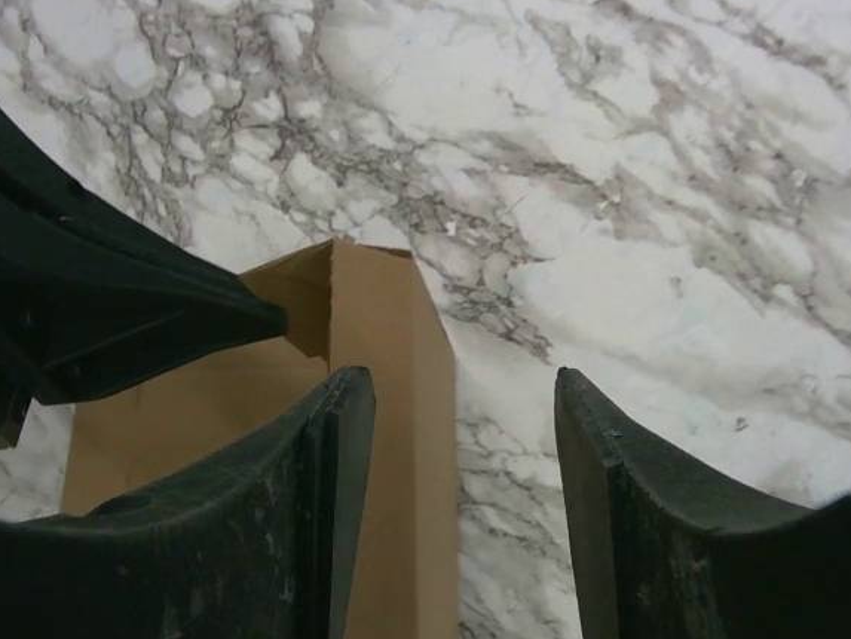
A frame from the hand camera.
Is the cardboard seen at <348, 289> right of the gripper or left of it? Reply in plain English.
I'm going with left.
What distance is the cardboard seen at <348, 289> from the camera at (cm)? Reply in plain English.
It's 19.1 cm away.
